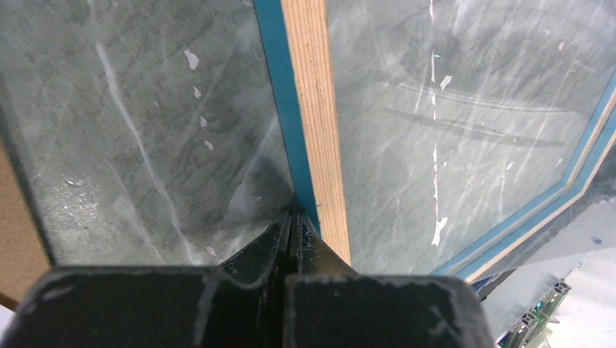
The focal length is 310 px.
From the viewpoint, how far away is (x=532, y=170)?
0.958ft

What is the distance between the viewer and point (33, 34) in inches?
2.99

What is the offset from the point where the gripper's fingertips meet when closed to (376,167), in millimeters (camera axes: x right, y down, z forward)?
(44, -22, 20)

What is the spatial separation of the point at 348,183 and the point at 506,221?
0.818ft

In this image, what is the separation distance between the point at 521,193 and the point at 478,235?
0.062m

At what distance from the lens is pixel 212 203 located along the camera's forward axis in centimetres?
12.7

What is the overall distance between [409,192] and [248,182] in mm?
113

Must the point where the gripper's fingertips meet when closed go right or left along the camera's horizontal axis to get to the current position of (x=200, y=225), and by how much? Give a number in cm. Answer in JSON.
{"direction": "left", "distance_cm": 3.8}

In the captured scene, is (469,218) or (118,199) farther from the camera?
(469,218)

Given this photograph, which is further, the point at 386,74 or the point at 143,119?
the point at 386,74

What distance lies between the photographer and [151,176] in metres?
0.109

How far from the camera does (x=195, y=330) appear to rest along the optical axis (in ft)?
0.099

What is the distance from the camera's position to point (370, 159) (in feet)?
0.538

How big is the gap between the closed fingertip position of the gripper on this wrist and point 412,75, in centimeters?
8.7

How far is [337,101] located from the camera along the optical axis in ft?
0.440

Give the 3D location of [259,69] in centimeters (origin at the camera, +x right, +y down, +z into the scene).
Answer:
(-1.7, -3.7, 11.0)

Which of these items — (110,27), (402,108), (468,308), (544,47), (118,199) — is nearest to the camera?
(468,308)

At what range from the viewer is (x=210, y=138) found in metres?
0.113

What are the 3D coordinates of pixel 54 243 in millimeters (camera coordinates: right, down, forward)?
(-84, 22, 103)

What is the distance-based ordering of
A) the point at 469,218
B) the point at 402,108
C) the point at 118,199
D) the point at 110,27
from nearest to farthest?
1. the point at 110,27
2. the point at 118,199
3. the point at 402,108
4. the point at 469,218

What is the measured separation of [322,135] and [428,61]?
6.7cm

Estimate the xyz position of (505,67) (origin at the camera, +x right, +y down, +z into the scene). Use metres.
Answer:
(0.119, -0.065, 0.186)

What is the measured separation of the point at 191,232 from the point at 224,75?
0.214 ft

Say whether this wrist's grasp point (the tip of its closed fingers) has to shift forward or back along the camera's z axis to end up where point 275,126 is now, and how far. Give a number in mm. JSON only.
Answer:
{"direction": "back", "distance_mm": 25}

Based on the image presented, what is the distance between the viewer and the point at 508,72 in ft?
0.623

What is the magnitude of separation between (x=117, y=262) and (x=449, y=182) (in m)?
0.203

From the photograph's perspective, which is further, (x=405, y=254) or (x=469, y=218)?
(x=469, y=218)
